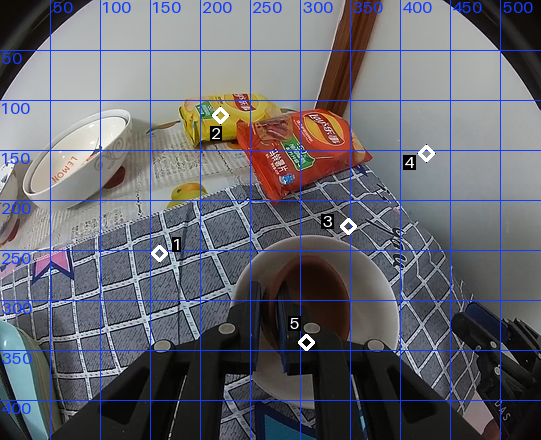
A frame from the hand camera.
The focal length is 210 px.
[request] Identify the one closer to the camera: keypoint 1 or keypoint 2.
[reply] Keypoint 1.
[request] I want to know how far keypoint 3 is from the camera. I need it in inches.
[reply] 9.2 inches.
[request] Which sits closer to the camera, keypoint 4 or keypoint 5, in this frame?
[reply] Keypoint 5.
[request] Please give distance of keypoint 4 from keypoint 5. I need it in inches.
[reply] 17.2 inches.
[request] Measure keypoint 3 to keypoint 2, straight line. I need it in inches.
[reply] 9.2 inches.
